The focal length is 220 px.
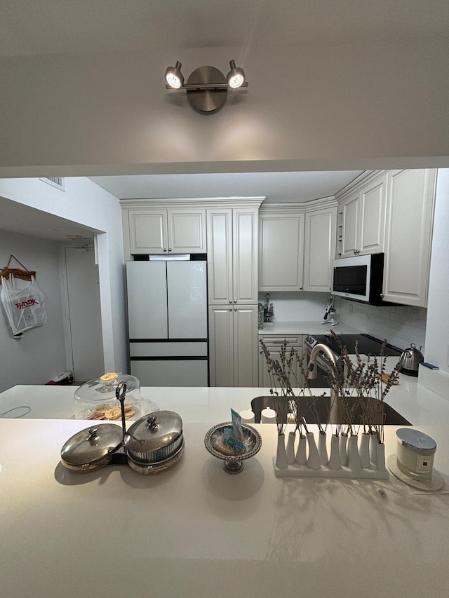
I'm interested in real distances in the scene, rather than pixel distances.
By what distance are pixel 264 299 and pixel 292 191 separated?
54.8 inches

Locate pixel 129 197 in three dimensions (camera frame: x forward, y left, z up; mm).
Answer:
(2424, 1034, 1107)

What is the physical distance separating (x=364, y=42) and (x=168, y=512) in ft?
4.85

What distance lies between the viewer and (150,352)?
2.44 meters

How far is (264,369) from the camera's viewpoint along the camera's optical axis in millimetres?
2586

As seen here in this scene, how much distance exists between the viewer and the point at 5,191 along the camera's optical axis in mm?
1093

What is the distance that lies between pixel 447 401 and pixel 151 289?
7.80 feet

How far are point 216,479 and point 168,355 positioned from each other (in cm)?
189

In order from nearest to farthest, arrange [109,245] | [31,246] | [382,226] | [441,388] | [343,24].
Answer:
1. [343,24]
2. [441,388]
3. [382,226]
4. [109,245]
5. [31,246]

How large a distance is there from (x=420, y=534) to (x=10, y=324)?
10.9 ft

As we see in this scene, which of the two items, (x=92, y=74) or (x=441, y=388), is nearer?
(x=92, y=74)

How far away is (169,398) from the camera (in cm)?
132

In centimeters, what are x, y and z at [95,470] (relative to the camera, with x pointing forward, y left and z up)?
(67, 39, -51)

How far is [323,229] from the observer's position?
2576 mm

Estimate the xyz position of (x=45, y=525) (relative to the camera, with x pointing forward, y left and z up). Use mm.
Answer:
(530, 427, -539)

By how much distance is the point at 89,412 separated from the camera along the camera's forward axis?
114cm

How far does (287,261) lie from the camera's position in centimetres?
276

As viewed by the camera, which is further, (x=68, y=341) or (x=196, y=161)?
(x=68, y=341)

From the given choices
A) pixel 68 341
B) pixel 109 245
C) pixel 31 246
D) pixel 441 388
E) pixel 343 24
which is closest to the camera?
pixel 343 24

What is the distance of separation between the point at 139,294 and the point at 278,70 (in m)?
2.09

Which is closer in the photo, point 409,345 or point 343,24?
point 343,24

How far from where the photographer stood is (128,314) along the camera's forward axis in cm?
238

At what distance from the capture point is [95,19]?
671 millimetres
